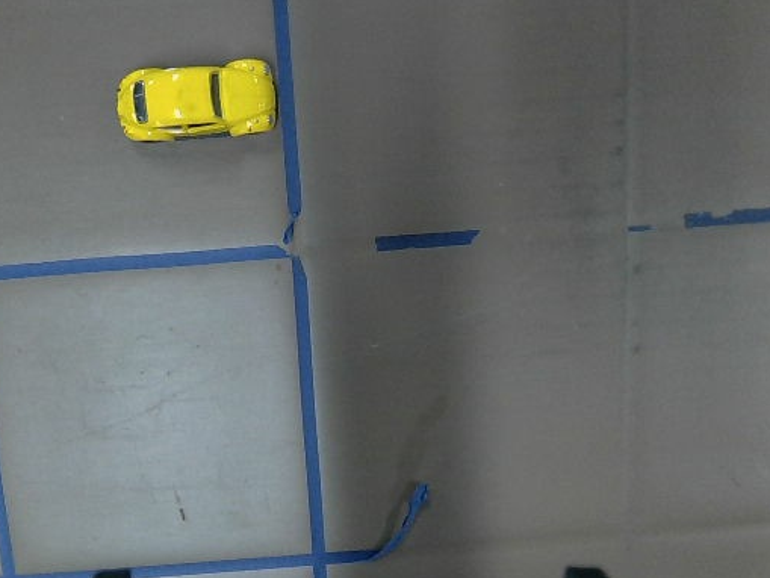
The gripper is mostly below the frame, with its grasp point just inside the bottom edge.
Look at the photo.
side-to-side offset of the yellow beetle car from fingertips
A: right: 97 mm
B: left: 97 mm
B
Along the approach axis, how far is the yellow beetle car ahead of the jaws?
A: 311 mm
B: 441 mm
A
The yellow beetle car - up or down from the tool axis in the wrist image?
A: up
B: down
A
